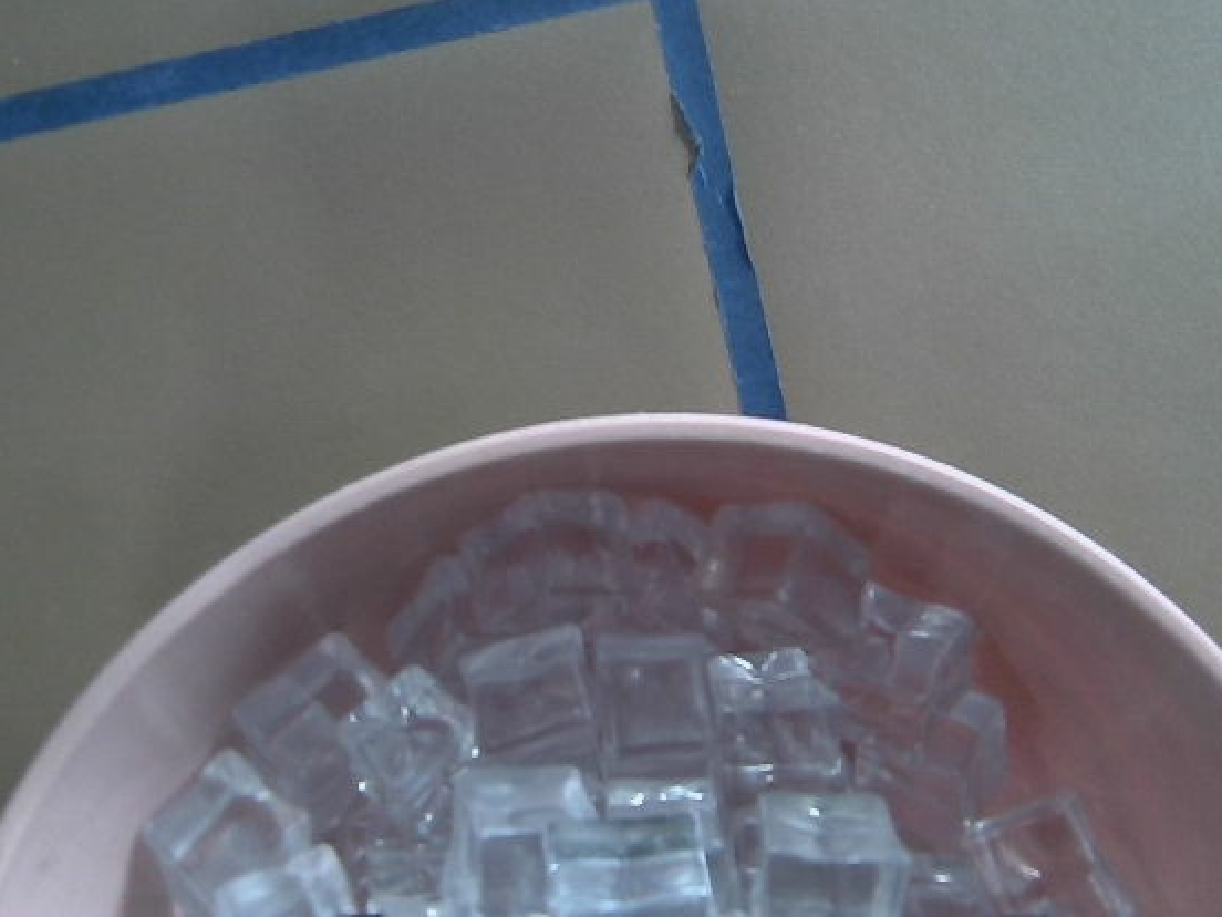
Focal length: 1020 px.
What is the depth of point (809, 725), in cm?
18.7
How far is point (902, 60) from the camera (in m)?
0.239
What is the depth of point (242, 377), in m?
0.239
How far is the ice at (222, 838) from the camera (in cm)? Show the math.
Physical size ≈ 1.9 cm
Edges: (179, 793), (252, 870)
Size in the image = √((252 − 179)² + (870 − 793)²) = 106 px
Depth = focal length × physical size / size in the image = 1020 × 1.9 / 106 = 18.3 cm
